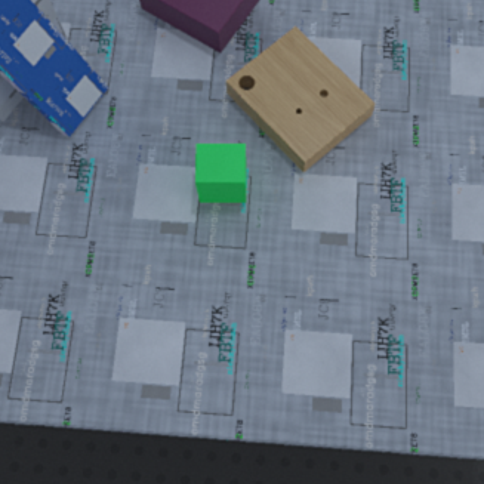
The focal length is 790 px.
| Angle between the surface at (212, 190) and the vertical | 0° |
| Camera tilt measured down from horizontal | 74° |
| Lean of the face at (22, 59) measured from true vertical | 32° |
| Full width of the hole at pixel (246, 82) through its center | 0.016 m |
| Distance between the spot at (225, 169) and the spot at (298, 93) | 0.117 m |
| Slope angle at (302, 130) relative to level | 0° |
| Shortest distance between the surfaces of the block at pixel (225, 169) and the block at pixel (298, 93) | 0.037 m |
